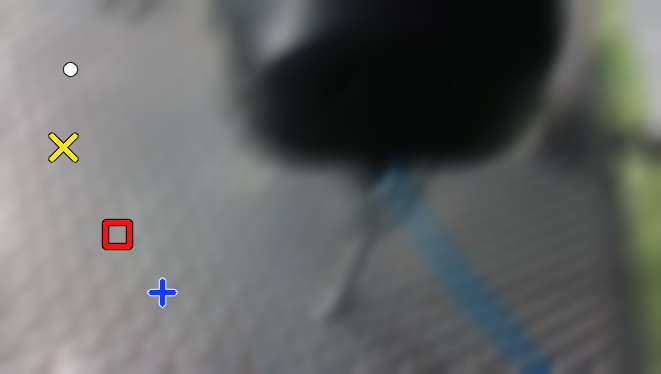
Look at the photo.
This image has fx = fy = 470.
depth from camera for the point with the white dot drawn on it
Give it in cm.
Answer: about 41.3 centimetres
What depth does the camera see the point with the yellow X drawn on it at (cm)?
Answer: about 36.0 centimetres
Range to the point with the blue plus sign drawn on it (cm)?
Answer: about 30.3 centimetres
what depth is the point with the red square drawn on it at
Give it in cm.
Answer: about 32.2 centimetres
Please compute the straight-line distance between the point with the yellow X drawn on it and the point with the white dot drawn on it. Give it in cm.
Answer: about 9.5 centimetres
